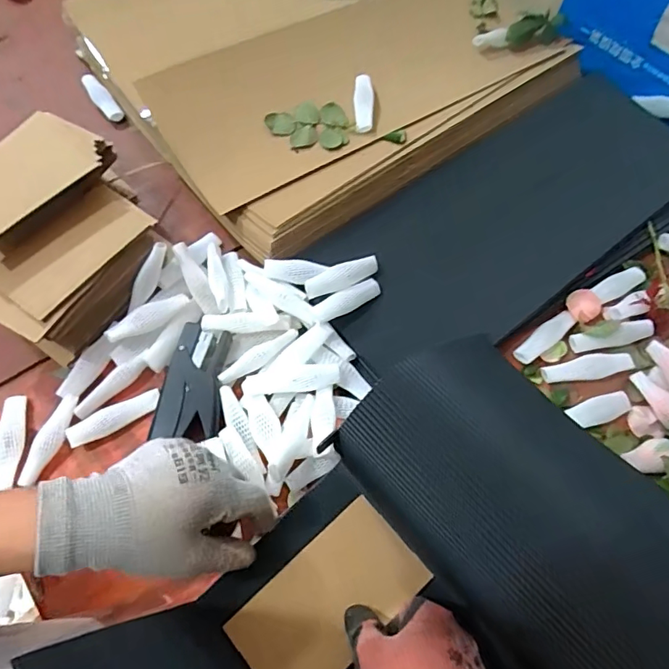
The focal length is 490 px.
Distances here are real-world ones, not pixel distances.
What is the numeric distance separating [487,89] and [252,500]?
0.61 metres

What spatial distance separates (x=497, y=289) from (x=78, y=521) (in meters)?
0.58

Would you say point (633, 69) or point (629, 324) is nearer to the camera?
point (629, 324)

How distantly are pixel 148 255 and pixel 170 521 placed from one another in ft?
0.99

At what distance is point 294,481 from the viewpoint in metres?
0.45

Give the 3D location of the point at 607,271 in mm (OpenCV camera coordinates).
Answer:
(320, -74, 575)

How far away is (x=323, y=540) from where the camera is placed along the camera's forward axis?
38.2cm

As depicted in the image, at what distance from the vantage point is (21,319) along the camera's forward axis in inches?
17.73

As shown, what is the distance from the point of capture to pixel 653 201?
0.63 metres

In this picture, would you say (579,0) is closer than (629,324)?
No

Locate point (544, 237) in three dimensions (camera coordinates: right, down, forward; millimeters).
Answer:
(285, -132, 665)

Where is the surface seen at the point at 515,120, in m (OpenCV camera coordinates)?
(0.244, -0.289, 0.664)

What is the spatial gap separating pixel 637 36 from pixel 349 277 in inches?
22.44

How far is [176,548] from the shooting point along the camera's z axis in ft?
1.00

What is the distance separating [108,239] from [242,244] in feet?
0.47

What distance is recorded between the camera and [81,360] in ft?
1.63

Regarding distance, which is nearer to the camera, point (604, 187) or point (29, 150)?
point (29, 150)

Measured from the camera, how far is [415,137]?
23.98 inches

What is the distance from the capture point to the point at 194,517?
0.31m

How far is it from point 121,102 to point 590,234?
2.145ft

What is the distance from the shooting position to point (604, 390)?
514mm

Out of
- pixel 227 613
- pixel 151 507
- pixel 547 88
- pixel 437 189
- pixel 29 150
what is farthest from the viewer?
pixel 547 88

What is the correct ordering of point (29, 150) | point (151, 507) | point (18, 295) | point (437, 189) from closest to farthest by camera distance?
1. point (151, 507)
2. point (18, 295)
3. point (29, 150)
4. point (437, 189)
